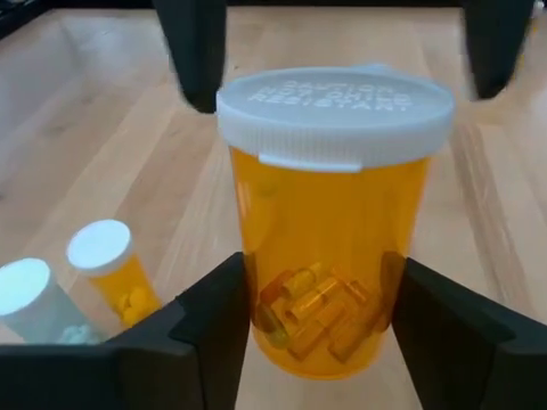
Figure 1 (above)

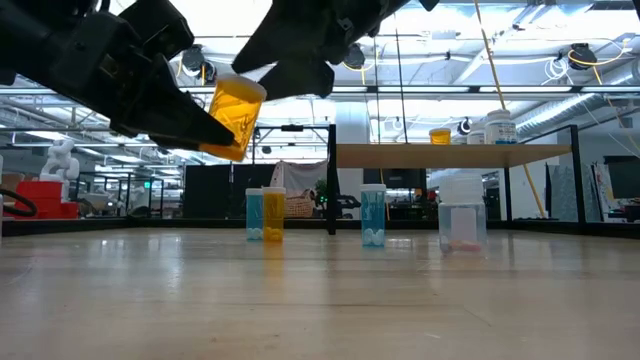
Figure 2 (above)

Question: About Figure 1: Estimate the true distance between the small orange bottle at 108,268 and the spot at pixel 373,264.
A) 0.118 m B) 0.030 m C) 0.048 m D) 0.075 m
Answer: A

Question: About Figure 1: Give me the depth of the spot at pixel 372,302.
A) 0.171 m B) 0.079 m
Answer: B

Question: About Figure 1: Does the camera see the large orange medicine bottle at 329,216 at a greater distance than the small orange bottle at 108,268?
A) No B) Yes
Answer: A

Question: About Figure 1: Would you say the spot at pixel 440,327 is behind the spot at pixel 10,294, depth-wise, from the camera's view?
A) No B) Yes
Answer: A

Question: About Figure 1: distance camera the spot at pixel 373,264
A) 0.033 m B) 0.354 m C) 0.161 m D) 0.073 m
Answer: D

